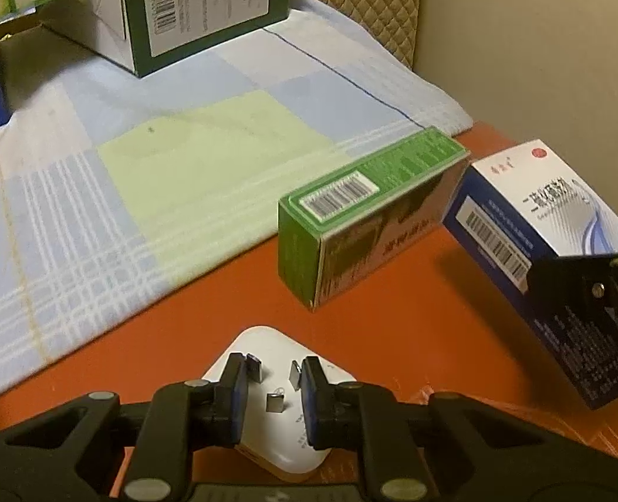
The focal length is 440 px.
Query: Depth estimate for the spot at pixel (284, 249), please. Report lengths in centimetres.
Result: 21.2 centimetres
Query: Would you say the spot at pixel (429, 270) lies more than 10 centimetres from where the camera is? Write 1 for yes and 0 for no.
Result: 1
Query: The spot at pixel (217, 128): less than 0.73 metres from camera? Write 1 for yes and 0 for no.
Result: 1
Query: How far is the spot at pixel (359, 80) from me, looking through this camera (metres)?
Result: 0.374 metres
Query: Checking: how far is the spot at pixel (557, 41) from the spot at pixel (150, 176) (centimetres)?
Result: 74.8 centimetres
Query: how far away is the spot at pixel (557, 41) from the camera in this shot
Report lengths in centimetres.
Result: 63.9 centimetres
